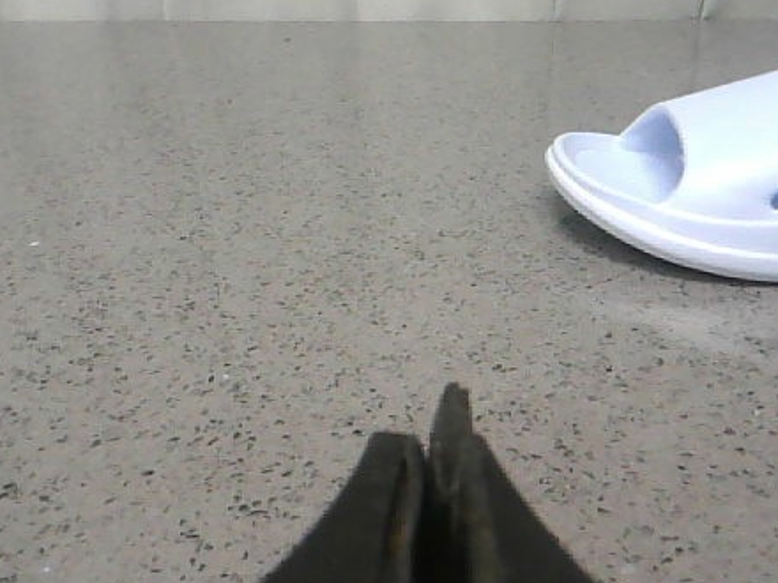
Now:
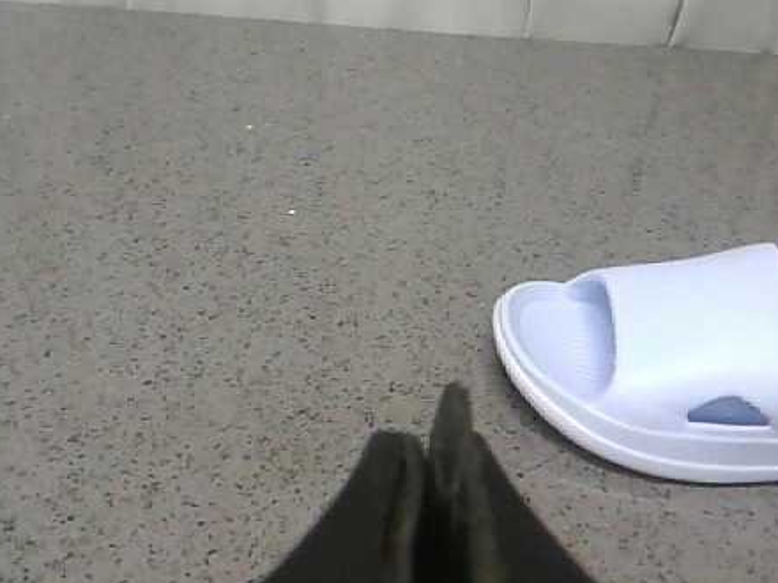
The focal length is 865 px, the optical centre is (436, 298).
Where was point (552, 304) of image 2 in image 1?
[608, 154]
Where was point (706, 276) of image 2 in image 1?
[774, 83]
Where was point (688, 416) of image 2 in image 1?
[773, 202]
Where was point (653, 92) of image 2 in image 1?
[690, 48]
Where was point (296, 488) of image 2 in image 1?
[341, 305]
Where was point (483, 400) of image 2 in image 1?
[543, 242]
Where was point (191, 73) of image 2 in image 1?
[227, 56]
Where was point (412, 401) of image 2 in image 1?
[464, 244]
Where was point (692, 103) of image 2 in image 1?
[731, 51]
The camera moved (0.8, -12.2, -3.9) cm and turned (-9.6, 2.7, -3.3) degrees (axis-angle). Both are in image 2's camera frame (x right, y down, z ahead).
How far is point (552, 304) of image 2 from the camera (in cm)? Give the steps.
In image 1: (608, 154)
Lens distortion: small
Without the rotation = (608, 154) rotated by (9.6, -2.7, 3.3) degrees = (585, 11)
Shift in y = 11 - 304 = -293 px
Pixels from centre = 11 - 298 = -287 px
Depth = (focal length * move down - pixels from centre * move ahead) / shift = (865 * (-12.2) - (-287) * (-3.9)) / (-293) = (-10553 - 1119.3) / (-293) = -11672.3 / (-293) = 39.8 cm
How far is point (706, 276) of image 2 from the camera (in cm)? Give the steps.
In image 1: (774, 83)
Lens distortion: small
Without the rotation = (774, 83) rotated by (9.6, -2.7, 3.3) degrees = (762, -54)
Shift in y = -54 - 276 = -330 px
Pixels from centre = -54 - 298 = -352 px
Depth = (focal length * move down - pixels from centre * move ahead) / shift = (865 * (-12.2) - (-352) * (-3.9)) / (-330) = (-10553 - 1372.8) / (-330) = -11925.8 / (-330) = 36.1 cm
